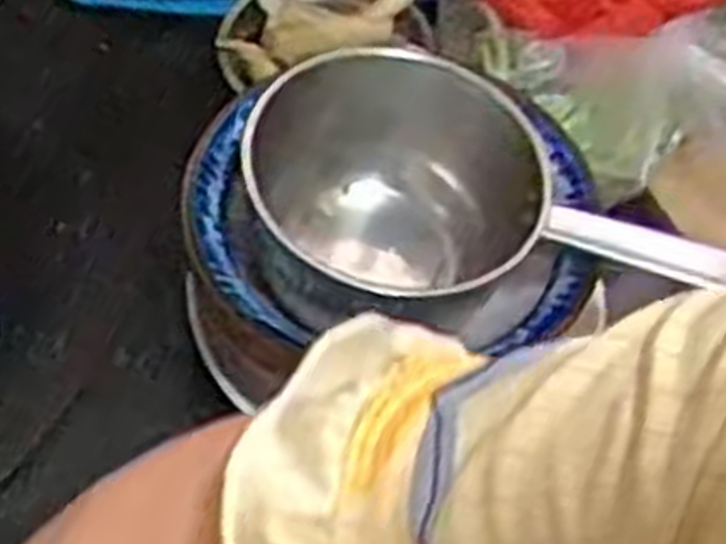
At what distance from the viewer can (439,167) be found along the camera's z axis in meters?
0.66

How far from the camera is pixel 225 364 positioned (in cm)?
66.6

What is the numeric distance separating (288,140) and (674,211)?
23.4 centimetres

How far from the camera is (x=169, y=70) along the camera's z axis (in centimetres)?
80.7

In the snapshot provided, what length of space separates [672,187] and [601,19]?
10.9 cm

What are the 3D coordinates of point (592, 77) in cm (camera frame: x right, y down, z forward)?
(12.4, -10.6, 72.8)

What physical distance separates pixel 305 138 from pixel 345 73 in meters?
0.04

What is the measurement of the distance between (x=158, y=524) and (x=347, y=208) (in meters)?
0.39

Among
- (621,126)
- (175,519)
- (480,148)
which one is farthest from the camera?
(621,126)

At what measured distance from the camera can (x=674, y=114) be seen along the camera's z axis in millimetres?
742

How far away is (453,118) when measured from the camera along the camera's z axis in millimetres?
655

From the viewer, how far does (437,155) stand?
65.9cm

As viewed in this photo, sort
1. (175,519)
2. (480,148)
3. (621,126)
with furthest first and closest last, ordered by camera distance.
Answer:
(621,126) > (480,148) > (175,519)

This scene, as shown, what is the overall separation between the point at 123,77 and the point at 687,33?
341 millimetres

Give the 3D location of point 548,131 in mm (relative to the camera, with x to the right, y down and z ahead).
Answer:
(93, -70, 672)

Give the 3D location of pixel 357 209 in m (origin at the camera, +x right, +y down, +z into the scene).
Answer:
(-0.003, -0.034, 0.720)

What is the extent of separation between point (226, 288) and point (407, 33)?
21.9 cm

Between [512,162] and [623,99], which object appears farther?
[623,99]

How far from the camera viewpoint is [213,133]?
672mm

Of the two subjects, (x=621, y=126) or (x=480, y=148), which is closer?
(x=480, y=148)

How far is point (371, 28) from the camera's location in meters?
0.78

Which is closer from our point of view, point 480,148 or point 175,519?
point 175,519

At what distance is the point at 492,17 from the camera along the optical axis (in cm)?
74.8
